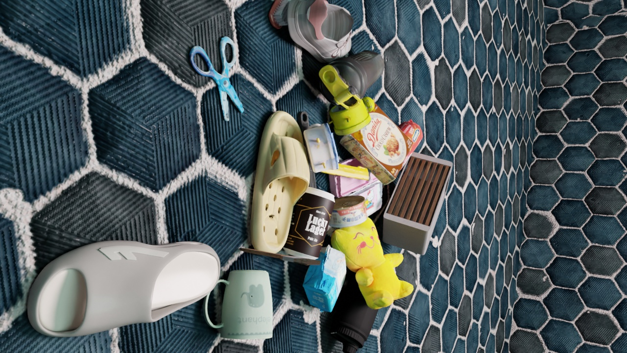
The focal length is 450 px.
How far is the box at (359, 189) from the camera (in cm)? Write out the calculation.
Edges: (329, 175), (371, 215)
Real size across the view: about 13.5 cm
Apparent size = sqrt((371 - 329)^2 + (215 - 175)^2) = 58 px
Distance from the camera = focal length * real size / apparent size = 450 * 13.5 / 58 = 104.7 cm
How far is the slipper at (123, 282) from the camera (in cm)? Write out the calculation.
Edges: (26, 304), (220, 267)
Real size across the view: about 25.6 cm
Apparent size = sqrt((220 - 26)^2 + (304 - 267)^2) = 197 px
Distance from the camera = focal length * real size / apparent size = 450 * 25.6 / 197 = 58.5 cm
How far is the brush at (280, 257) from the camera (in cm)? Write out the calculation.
Edges: (242, 251), (320, 262)
Real size across the view: about 12.7 cm
Apparent size = sqrt((320 - 242)^2 + (262 - 251)^2) = 79 px
Distance from the camera = focal length * real size / apparent size = 450 * 12.7 / 79 = 72.3 cm
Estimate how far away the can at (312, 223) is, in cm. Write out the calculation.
Edges: (318, 189), (300, 257)
Real size across the view: about 13.3 cm
Apparent size = sqrt((318 - 300)^2 + (257 - 189)^2) = 70 px
Distance from the camera = focal length * real size / apparent size = 450 * 13.3 / 70 = 85.5 cm
